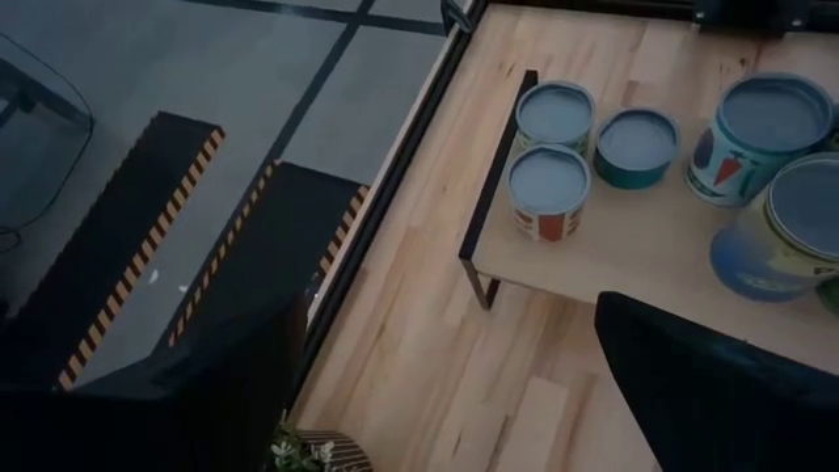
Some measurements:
**How far ahead of the fingertips is the round grey-topped metal can near x=555, y=109, measured along the gripper's pointing direction (centimetres)? Answer in a sentence.**
In the gripper's forward direction, the gap from the tips to the round grey-topped metal can near x=555, y=109 measures 28.5cm.

**Tell me if the round grey-topped metal can near x=555, y=109 is further right than the fingers. Answer yes or no.**
yes

